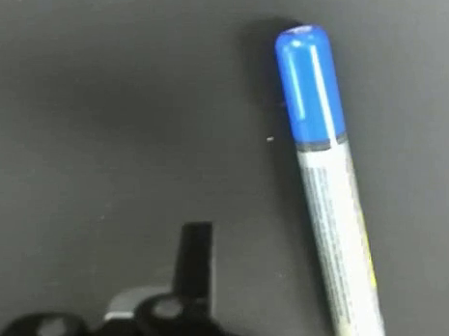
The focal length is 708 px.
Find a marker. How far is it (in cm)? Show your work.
Location: (342, 243)
Opposite edges: (305, 200), (358, 190)
Size in pixels = sqrt((358 - 305)**2 + (200 - 190)**2) = 54 px
True size ~ 1.9 cm
Depth = focal length * true size / size in pixels = 708 * 1.9 / 54 = 24.9 cm
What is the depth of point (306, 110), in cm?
23.5
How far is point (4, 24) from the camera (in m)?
0.227
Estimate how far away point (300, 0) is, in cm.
23.7
